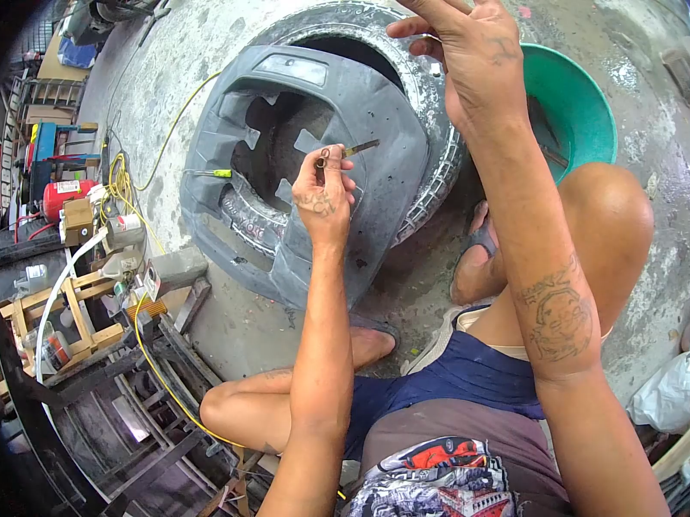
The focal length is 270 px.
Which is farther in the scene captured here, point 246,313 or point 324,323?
point 246,313

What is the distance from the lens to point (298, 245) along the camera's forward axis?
45.1 cm

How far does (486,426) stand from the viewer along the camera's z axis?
258mm

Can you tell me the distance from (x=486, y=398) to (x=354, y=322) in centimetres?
44.2

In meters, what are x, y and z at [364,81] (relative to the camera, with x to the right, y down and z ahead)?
(0.023, -0.265, 0.331)

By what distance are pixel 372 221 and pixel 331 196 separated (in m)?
0.11

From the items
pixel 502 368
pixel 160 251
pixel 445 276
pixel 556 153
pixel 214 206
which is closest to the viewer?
pixel 502 368

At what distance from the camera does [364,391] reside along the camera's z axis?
46.3 cm

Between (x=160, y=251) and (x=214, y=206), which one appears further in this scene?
(x=160, y=251)

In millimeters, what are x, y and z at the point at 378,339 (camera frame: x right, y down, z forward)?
(83, 205, 641)

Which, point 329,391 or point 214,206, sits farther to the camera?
point 214,206

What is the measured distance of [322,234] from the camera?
0.33 metres

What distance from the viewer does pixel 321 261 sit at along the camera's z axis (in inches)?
12.86

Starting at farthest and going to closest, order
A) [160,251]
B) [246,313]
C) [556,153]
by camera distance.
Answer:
1. [160,251]
2. [246,313]
3. [556,153]

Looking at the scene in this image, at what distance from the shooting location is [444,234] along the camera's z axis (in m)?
0.61

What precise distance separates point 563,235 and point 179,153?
4.034 ft

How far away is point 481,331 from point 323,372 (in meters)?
0.23

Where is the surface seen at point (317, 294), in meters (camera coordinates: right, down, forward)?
(-0.035, 0.045, 0.326)

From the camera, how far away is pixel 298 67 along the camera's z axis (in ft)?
1.17

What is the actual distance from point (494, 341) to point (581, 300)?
0.17 meters

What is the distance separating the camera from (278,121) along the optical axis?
67.2 centimetres

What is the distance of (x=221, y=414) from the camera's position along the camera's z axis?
0.39 meters

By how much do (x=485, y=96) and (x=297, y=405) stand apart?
371 mm
